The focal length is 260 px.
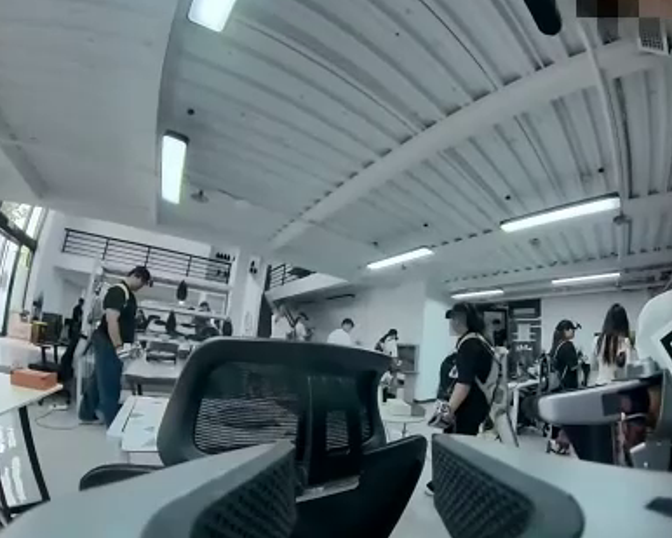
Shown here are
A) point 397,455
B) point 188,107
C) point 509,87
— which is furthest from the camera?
point 188,107

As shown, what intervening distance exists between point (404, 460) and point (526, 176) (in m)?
2.78

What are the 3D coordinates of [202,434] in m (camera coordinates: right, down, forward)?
(-0.158, 0.186, 0.253)

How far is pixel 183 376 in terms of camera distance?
0.877 feet

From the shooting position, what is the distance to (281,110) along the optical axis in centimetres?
198.3

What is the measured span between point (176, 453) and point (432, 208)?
10.607ft

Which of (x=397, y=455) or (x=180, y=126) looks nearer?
(x=397, y=455)

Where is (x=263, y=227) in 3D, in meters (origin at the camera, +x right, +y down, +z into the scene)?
(-1.157, -0.679, 4.191)

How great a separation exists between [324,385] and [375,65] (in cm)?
195.6

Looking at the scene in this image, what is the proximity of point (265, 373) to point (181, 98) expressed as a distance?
8.079ft

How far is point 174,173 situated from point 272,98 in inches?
43.20

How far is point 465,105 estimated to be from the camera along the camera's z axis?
1667 millimetres

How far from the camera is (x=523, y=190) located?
2.35 metres

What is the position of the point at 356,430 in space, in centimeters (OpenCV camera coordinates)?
(1.9, 17.1, 24.6)

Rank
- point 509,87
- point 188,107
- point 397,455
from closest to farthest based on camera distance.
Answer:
point 397,455
point 509,87
point 188,107

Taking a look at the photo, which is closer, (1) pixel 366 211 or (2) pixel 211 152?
(2) pixel 211 152

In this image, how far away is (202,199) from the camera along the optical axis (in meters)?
2.73

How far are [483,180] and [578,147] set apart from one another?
3.101 ft

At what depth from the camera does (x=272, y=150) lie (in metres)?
2.46

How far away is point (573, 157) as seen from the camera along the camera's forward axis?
173.2 centimetres

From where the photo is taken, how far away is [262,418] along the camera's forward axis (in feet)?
0.90

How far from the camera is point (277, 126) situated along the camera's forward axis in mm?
2157

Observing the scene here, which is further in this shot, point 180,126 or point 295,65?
point 180,126
